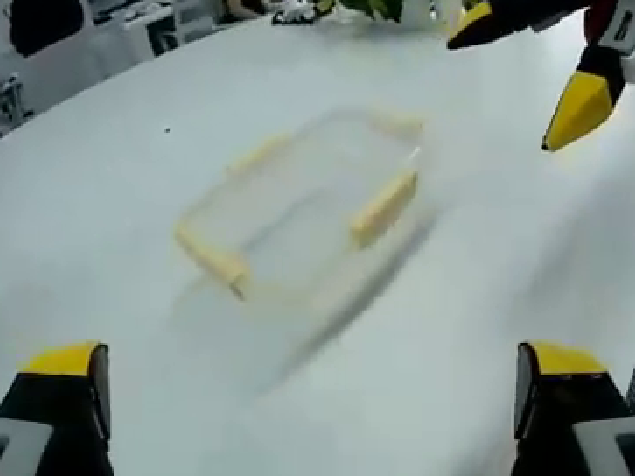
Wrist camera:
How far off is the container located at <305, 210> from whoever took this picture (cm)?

32.3

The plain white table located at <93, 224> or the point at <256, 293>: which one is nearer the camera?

point at <256, 293>

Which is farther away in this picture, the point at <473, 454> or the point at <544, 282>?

point at <544, 282>

